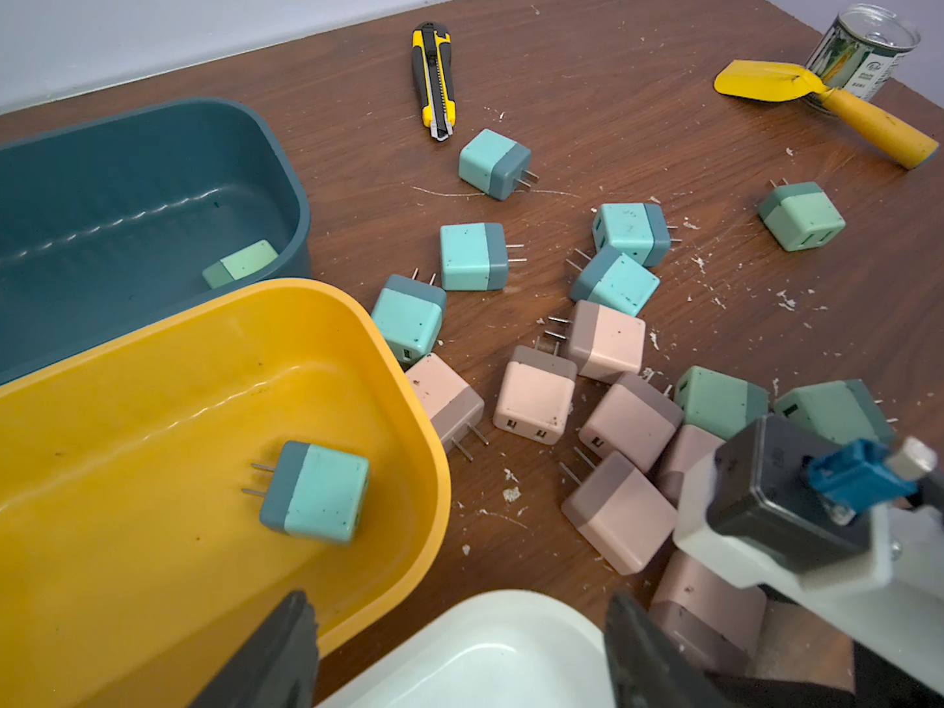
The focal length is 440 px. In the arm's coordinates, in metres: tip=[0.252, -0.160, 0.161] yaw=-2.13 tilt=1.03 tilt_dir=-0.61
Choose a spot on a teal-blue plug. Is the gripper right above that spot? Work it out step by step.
Teal-blue plug: pixel (614, 283)
Where the gripper would land: (436, 619)
Gap right in the picture ≈ 0.121 m
Gap up in the picture ≈ 0.184 m
Picture right, in the arm's axes = (cos(yaw), sin(yaw)) = (cos(-2.13), sin(-2.13)) = (-0.531, -0.848)
Picture up, in the arm's axes = (-sin(yaw), cos(yaw)) = (0.848, -0.531)
Move = gap right × picture right + gap up × picture up = 0.121 × (-0.531, -0.848) + 0.184 × (0.848, -0.531) = (0.092, -0.200) m
Target = tip + move = (0.252, -0.160) + (0.092, -0.200) = (0.344, -0.360) m
Distance to move = √(0.092² + (-0.200)²) = 0.220 m
Lined up (within 0.02 m)? 0.220 ≥ 0.02, so no
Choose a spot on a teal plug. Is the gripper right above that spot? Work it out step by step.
Teal plug: pixel (315, 498)
Where the gripper would land: (436, 619)
Gap right in the picture ≈ -0.057 m
Gap up in the picture ≈ 0.050 m
Picture right, in the arm's axes = (cos(yaw), sin(yaw)) = (cos(-2.13), sin(-2.13)) = (-0.531, -0.848)
Picture up, in the arm's axes = (-sin(yaw), cos(yaw)) = (0.848, -0.531)
Move = gap right × picture right + gap up × picture up = -0.057 × (-0.531, -0.848) + 0.050 × (0.848, -0.531) = (0.073, 0.022) m
Target = tip + move = (0.252, -0.160) + (0.073, 0.022) = (0.325, -0.138) m
Distance to move = √(0.073² + 0.022²) = 0.076 m
Lined up (within 0.02 m)? 0.076 ≥ 0.02, so no
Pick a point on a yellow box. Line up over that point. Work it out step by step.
Yellow box: pixel (58, 563)
Where the gripper would land: (436, 619)
Gap right in the picture ≈ -0.185 m
Gap up in the picture ≈ 0.027 m
Picture right, in the arm's axes = (cos(yaw), sin(yaw)) = (cos(-2.13), sin(-2.13)) = (-0.531, -0.848)
Picture up, in the arm's axes = (-sin(yaw), cos(yaw)) = (0.848, -0.531)
Move = gap right × picture right + gap up × picture up = -0.185 × (-0.531, -0.848) + 0.027 × (0.848, -0.531) = (0.121, 0.143) m
Target = tip + move = (0.252, -0.160) + (0.121, 0.143) = (0.373, -0.017) m
Distance to move = √(0.121² + 0.143²) = 0.187 m
Lined up already (within 0.02 m)? 0.187 ≥ 0.02, so no
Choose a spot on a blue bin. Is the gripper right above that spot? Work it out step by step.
Blue bin: pixel (11, 254)
Where the gripper would land: (436, 619)
Gap right in the picture ≈ -0.292 m
Gap up in the picture ≈ 0.208 m
Picture right, in the arm's axes = (cos(yaw), sin(yaw)) = (cos(-2.13), sin(-2.13)) = (-0.531, -0.848)
Picture up, in the arm's axes = (-sin(yaw), cos(yaw)) = (0.848, -0.531)
Move = gap right × picture right + gap up × picture up = -0.292 × (-0.531, -0.848) + 0.208 × (0.848, -0.531) = (0.331, 0.137) m
Target = tip + move = (0.252, -0.160) + (0.331, 0.137) = (0.583, -0.023) m
Distance to move = √(0.331² + 0.137²) = 0.358 m
Lined up (within 0.02 m)? 0.358 ≥ 0.02, so no
